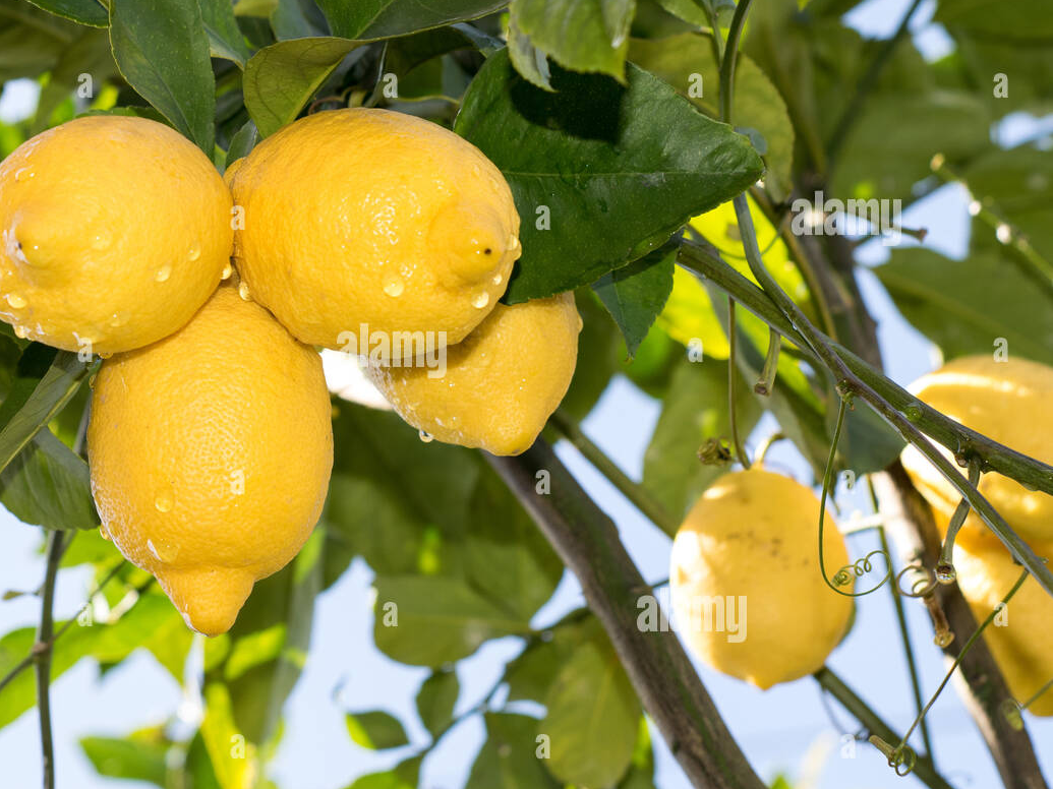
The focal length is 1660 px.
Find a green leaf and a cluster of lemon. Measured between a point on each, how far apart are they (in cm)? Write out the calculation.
Green leaf: at (598, 168), depth ≈ 45.6 cm
Cluster of lemon: at (206, 328), depth ≈ 46.4 cm
Gap in the image plane ≈ 11.7 cm
Depth gap = 46.4 - 45.6 = 0.8 cm
Total distance = √(gap in the image plane² + depth gap²) = √(11.7² + 0.8²) = 11.7 cm
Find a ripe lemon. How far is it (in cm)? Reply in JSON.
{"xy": [211, 457], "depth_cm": 45.1}
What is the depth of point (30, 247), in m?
0.418
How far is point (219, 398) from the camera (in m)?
0.452
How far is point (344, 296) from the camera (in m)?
0.440
